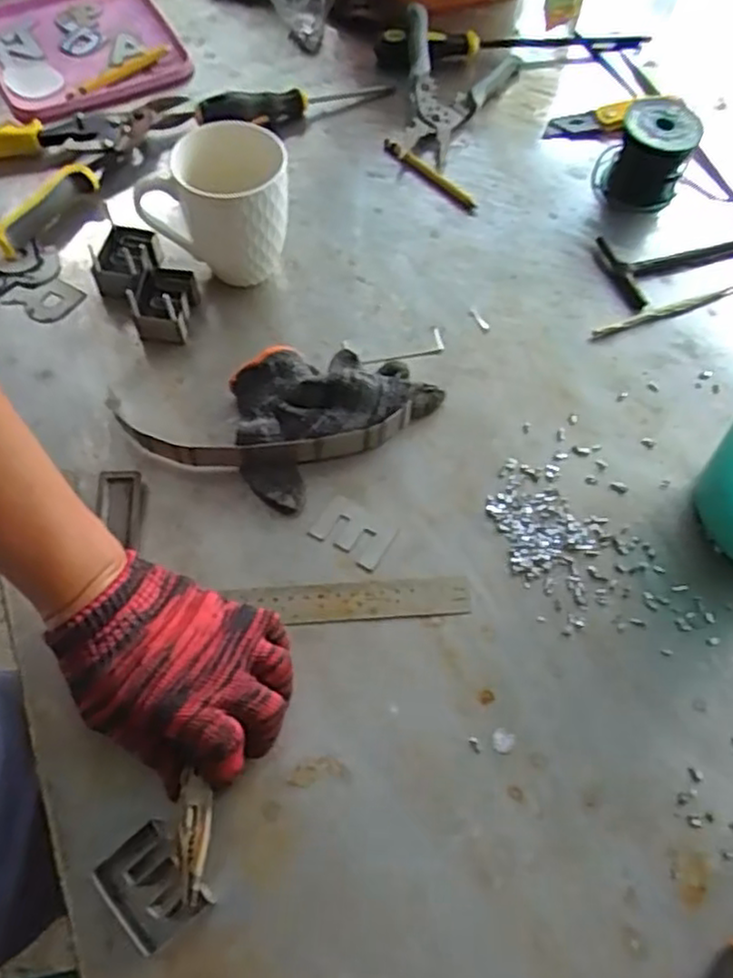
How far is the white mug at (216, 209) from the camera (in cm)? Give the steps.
Edge pixels: (228, 121), (228, 285)
Physical span across the view ≈ 13.1 cm
Span in the image = 285 - 121 = 164 px
Focal length ≈ 710 px
Distance from the camera = focal length * physical span / span in the image = 710 * 13.1 / 164 = 56.7 cm
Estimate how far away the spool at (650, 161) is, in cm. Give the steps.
Edge pixels: (674, 99), (632, 211)
Physical span across the view ≈ 11.1 cm
Span in the image = sqrt((674 - 632)^2 + (211 - 99)^2) = 120 px
Distance from the camera = focal length * physical span / span in the image = 710 * 11.1 / 120 = 65.7 cm
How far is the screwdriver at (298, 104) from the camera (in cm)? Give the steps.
Edge pixels: (197, 104), (393, 93)
Physical span across the view ≈ 19.2 cm
Span in the image = sqrt((393 - 197)^2 + (104 - 93)^2) = 196 px
Distance from the camera = focal length * physical span / span in the image = 710 * 19.2 / 196 = 69.6 cm
